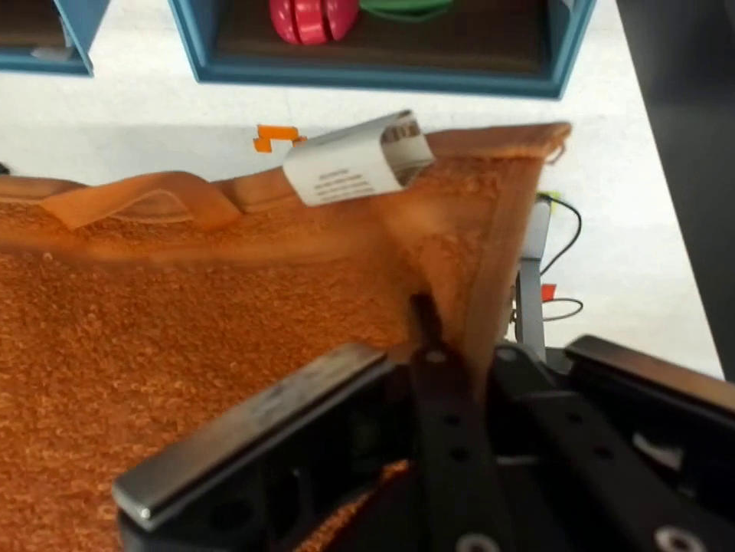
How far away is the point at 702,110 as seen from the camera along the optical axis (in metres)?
0.233

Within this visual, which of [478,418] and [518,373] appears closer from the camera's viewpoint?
[478,418]

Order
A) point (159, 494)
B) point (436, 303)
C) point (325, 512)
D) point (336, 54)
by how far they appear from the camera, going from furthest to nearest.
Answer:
1. point (336, 54)
2. point (436, 303)
3. point (325, 512)
4. point (159, 494)

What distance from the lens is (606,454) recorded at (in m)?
0.094

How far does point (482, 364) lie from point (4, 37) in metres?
0.483

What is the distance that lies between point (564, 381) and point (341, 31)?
0.357 meters

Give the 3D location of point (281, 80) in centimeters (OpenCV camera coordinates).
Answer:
(-6.7, -15.2, 43.5)

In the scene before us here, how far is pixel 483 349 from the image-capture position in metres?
0.139

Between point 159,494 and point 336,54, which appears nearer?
point 159,494

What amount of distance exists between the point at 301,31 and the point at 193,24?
7.7cm

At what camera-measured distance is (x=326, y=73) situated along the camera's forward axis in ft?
1.407

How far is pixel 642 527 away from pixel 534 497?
1.5cm

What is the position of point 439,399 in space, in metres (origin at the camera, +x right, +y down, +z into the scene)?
(0.014, 0.024, 0.110)

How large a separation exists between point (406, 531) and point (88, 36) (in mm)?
458

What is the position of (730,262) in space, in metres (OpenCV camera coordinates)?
(0.134, -0.005, 0.211)

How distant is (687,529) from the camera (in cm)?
7.6

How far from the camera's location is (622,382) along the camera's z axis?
0.119 meters

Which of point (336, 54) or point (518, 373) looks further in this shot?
point (336, 54)

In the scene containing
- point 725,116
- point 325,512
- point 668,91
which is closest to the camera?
point 325,512

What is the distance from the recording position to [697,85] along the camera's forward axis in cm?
23.8

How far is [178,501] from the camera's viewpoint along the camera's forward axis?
8.4 cm

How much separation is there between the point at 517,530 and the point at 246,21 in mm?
441

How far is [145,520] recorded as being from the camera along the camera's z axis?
79 millimetres
